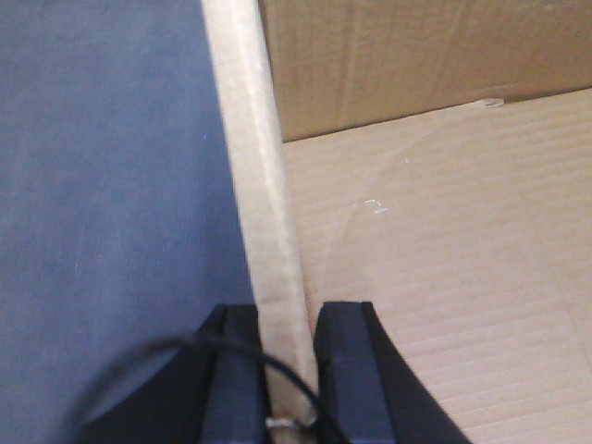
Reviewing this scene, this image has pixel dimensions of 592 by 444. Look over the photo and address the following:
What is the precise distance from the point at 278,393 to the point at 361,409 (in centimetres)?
1.8

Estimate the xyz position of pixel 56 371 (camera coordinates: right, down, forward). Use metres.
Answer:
(-0.200, 0.149, 0.405)

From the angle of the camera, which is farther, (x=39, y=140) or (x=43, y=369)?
(x=39, y=140)

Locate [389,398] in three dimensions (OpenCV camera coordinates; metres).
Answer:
(0.017, 0.032, 0.074)

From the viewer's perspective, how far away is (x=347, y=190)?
12.17 inches

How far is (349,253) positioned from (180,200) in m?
0.271

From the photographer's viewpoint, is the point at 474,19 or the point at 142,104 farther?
the point at 142,104

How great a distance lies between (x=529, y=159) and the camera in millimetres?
313

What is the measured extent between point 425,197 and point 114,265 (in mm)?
334

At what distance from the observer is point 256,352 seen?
0.287 feet

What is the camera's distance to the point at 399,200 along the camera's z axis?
30.3 cm

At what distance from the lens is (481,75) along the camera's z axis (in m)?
0.295

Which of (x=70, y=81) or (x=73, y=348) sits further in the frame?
(x=70, y=81)

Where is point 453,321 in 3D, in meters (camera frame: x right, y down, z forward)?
(0.100, 0.071, 0.273)

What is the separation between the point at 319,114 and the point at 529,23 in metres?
0.129

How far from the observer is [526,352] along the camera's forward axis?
26.6 cm

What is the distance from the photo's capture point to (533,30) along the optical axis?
26.4cm

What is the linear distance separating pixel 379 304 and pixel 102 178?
0.394 m

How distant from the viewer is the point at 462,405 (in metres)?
0.256

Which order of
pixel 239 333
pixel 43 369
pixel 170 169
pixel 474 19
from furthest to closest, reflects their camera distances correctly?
pixel 170 169 → pixel 43 369 → pixel 474 19 → pixel 239 333

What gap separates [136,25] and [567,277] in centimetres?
62.5

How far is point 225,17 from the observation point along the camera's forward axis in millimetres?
96

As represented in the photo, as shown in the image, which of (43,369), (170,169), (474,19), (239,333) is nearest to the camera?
(239,333)
